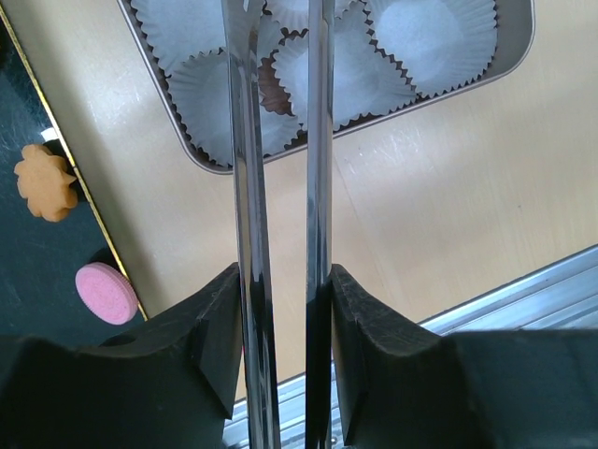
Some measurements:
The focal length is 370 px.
From where the camera is, is the surface at (x=232, y=363) the more distant one compared to the surface at (x=376, y=251)? no
Is it the surface at (x=18, y=190) or the surface at (x=529, y=248) that's closer to the camera? Reply in plain English. The surface at (x=18, y=190) is the nearer one.
Report the depth value at the surface at (x=158, y=229). Reply in plain English. Maybe 24.3 centimetres.
Compute the depth of the surface at (x=582, y=200) in camera coordinates. Reply in plain English. Depth: 28.1 centimetres.
camera to the surface at (x=298, y=249) distance pls
Reply in plain English. I'd estimate 26.2 centimetres.
Straight-line distance, the surface at (x=232, y=363) to the surface at (x=18, y=190)? Reply in plain English. roughly 19.7 centimetres
Give me the direct distance from the surface at (x=158, y=229) to the surface at (x=376, y=251). Reply in plain English. That's roughly 15.4 centimetres.
